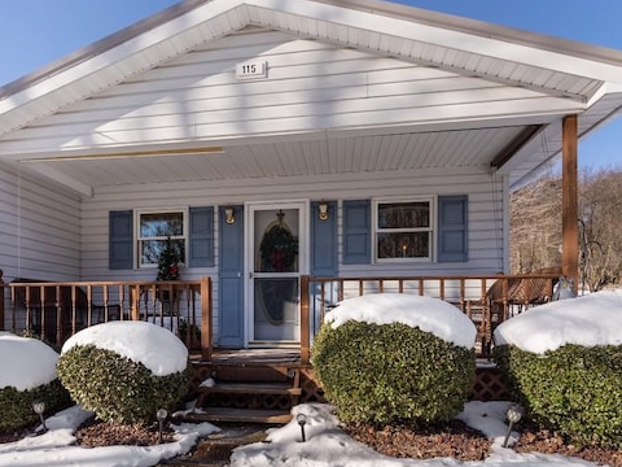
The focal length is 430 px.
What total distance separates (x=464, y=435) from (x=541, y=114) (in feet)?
9.75

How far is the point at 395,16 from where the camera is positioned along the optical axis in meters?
4.00

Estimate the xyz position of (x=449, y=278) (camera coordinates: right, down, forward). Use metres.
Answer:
(1.38, 0.45, 4.47)

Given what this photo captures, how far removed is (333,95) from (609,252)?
831 inches

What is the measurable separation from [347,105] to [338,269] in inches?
106

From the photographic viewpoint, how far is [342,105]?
431 cm

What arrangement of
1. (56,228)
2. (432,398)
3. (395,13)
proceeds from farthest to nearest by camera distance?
1. (56,228)
2. (395,13)
3. (432,398)

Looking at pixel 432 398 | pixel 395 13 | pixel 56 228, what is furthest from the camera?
pixel 56 228

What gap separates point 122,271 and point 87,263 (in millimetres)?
626

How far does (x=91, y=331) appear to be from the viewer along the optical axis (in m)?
3.77

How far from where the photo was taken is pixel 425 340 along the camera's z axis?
3.49 meters

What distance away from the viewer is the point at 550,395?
3435 mm

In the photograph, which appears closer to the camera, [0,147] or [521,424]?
[521,424]

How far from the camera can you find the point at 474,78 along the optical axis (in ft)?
14.0

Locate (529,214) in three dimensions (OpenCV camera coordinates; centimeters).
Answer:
(963, -86, 1992)

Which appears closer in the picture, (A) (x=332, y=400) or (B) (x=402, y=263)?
(A) (x=332, y=400)

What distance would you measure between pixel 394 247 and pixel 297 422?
330 centimetres

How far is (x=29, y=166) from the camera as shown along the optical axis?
16.7ft

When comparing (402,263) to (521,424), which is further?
(402,263)

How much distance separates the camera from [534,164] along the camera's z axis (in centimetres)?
610

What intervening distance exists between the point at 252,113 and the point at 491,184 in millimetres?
3645

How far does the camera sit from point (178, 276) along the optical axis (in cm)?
640

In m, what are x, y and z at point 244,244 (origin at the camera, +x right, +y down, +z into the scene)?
(-1.01, 0.16, 6.33)
